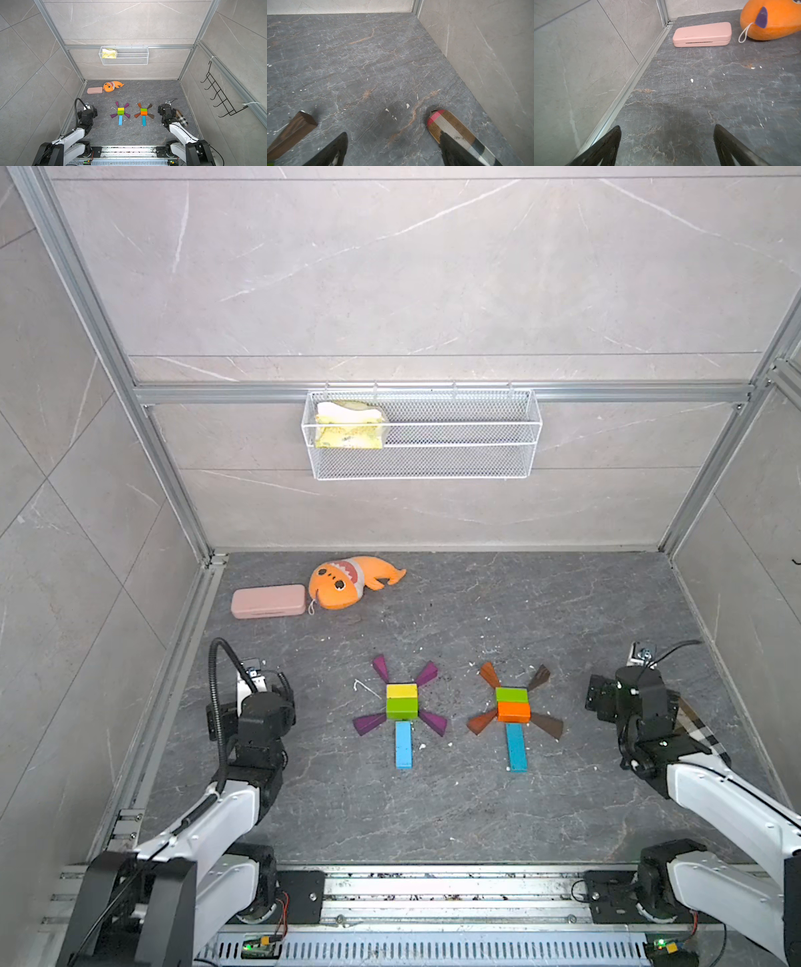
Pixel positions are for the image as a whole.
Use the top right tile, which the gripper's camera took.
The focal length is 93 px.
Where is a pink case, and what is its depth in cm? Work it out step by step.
Pixel: (701, 33)
Endpoints: (700, 24), (703, 46)
Size in the image = sqrt((703 - 700)^2 + (46 - 24)^2) = 22 px
Physical size: about 6.8 cm
Distance = focal length * physical size / size in the image = 93 * 6.8 / 22 = 28.7 cm
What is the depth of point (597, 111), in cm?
26.2
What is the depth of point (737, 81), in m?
0.192
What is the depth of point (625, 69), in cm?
32.8
